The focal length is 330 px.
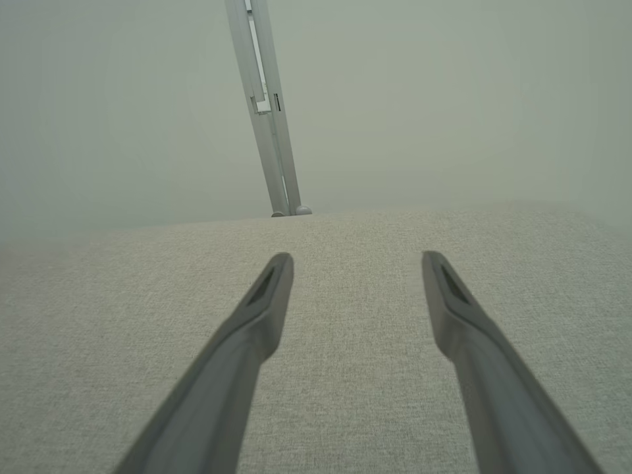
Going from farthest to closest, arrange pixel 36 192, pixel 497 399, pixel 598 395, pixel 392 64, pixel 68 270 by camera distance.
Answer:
pixel 36 192, pixel 392 64, pixel 68 270, pixel 598 395, pixel 497 399

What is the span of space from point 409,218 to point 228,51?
460mm

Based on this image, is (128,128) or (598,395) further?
(128,128)

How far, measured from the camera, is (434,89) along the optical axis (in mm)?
606

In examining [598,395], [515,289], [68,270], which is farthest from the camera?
[68,270]

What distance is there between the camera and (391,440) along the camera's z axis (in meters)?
0.192

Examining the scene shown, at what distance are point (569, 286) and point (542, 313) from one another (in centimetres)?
5.4

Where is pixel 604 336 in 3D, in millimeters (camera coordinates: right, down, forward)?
(223, 78, 228)

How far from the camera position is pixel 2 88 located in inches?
25.84

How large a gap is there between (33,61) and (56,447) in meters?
0.721

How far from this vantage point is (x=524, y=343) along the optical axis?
233 mm

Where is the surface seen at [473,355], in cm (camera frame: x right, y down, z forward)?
(3.6, 2.7, 7.1)

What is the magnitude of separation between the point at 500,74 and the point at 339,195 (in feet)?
1.303

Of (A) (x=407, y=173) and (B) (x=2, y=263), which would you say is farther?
(A) (x=407, y=173)

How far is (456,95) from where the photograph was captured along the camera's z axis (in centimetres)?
60.8

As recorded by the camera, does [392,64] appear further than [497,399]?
Yes

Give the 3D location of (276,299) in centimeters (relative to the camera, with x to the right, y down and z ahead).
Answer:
(-1.1, 1.8, 9.3)

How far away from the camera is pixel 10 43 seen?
614 mm

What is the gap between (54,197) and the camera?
2.550 feet

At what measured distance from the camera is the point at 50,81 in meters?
0.645

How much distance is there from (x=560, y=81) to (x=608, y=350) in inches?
23.20

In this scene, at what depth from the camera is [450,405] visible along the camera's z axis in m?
0.203

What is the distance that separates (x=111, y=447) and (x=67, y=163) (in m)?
0.721
